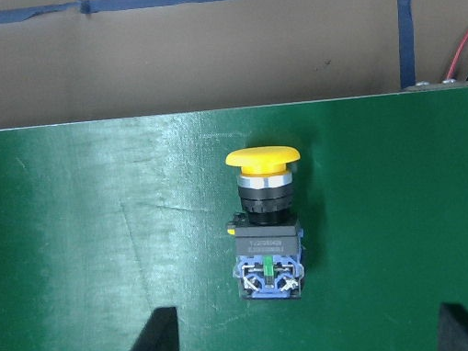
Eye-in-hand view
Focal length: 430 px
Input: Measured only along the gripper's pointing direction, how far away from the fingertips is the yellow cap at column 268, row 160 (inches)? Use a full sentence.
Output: Ignoring sideways offset, the yellow cap at column 268, row 160 is ahead of the fingertips along the gripper's pointing direction by 2.6 in.
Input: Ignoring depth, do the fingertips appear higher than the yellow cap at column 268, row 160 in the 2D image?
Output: No.
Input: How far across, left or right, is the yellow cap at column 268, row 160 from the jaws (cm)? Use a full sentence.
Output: To line the gripper up with the yellow cap at column 268, row 160, it needs to move 1.5 cm left.
